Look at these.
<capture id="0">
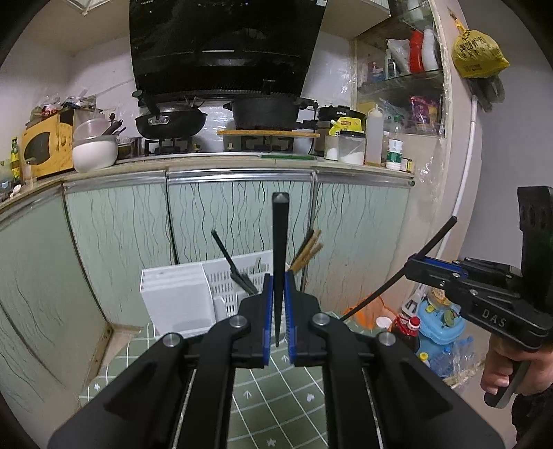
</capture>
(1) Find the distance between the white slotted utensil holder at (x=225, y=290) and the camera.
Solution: 377 millimeters
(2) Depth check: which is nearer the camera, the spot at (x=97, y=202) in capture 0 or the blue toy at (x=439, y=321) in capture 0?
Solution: the spot at (x=97, y=202) in capture 0
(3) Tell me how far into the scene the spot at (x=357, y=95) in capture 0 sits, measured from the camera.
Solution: 1050 millimeters
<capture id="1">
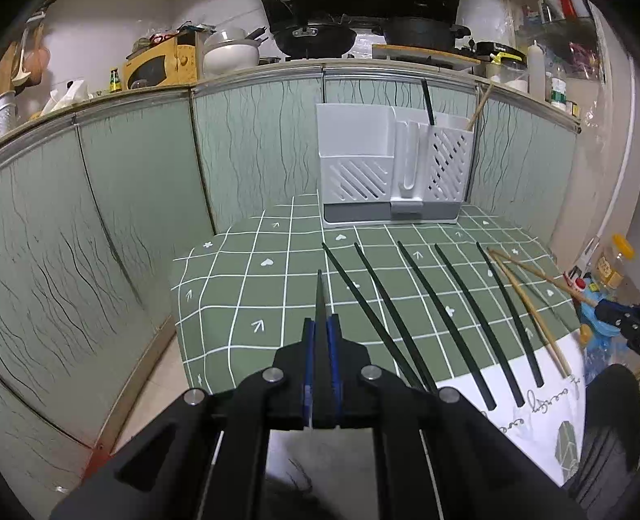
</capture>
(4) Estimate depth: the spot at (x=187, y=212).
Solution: 768 millimeters
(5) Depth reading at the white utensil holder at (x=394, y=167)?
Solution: 335 millimeters
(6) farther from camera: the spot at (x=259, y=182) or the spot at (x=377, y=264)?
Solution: the spot at (x=259, y=182)
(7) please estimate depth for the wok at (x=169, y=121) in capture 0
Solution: 643 millimeters
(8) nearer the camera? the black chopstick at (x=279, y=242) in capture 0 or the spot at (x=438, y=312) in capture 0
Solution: the black chopstick at (x=279, y=242) in capture 0
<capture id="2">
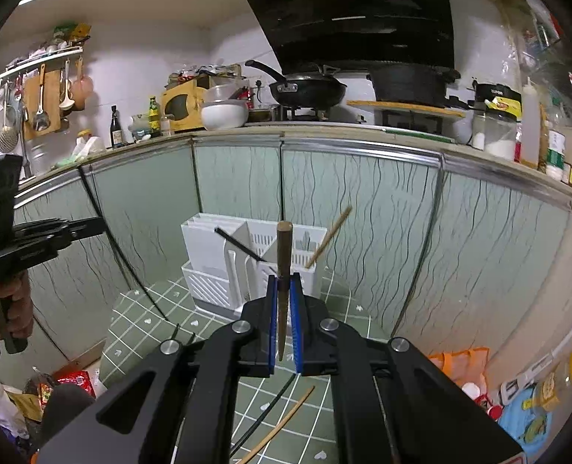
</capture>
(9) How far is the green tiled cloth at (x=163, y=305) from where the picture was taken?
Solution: 434 millimeters
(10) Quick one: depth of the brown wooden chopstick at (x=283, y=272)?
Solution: 116 millimeters
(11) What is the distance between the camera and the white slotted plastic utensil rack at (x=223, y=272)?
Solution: 366 millimeters
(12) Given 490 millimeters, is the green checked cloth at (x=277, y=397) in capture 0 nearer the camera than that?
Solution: yes
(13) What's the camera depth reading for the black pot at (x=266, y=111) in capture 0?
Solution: 736 millimeters
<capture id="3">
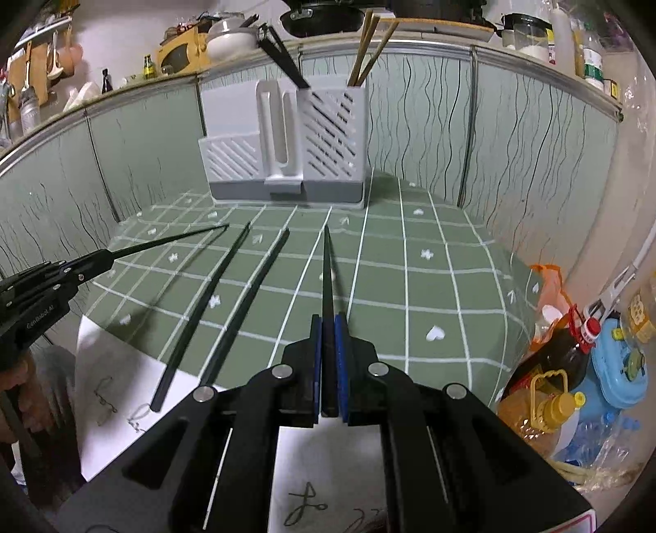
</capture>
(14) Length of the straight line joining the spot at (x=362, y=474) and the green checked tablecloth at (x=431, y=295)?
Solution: 158 millimeters
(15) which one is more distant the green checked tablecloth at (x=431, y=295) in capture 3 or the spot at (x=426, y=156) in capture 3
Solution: the spot at (x=426, y=156) in capture 3
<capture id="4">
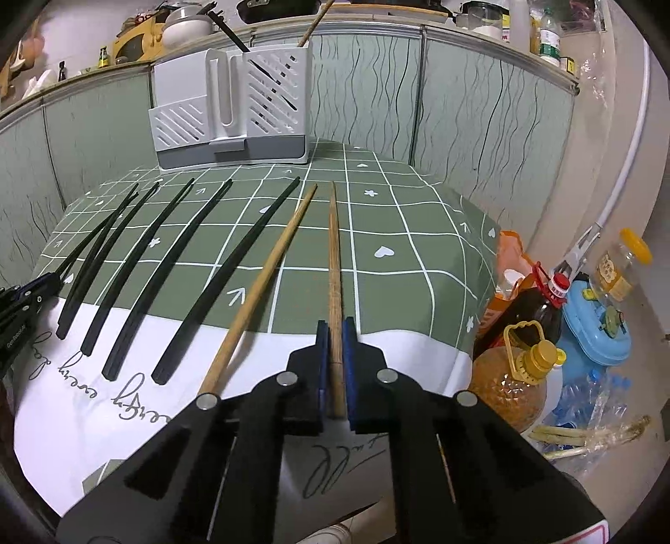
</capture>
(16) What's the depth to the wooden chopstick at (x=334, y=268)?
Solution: 169 millimeters
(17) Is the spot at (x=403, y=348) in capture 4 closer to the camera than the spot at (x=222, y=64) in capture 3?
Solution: yes
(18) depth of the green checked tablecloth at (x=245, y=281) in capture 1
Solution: 281 millimeters
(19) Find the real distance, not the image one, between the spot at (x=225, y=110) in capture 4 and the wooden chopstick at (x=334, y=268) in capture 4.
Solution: 277 millimeters
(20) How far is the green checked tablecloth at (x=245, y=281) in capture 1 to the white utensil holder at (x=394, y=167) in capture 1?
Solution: 257 millimeters
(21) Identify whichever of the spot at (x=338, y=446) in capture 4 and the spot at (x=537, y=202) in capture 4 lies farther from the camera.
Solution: the spot at (x=537, y=202) in capture 4
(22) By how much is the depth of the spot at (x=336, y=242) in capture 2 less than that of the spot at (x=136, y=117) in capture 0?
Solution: 212 millimeters
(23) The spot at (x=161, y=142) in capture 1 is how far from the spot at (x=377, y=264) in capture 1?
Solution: 706 millimeters
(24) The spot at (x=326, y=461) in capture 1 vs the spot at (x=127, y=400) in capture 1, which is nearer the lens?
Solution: the spot at (x=326, y=461) in capture 1
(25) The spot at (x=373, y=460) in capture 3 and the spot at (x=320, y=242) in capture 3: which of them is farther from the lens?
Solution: the spot at (x=320, y=242) in capture 3
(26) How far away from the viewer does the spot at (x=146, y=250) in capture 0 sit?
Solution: 621 millimeters
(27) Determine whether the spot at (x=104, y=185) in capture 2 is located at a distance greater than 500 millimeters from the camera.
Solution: yes
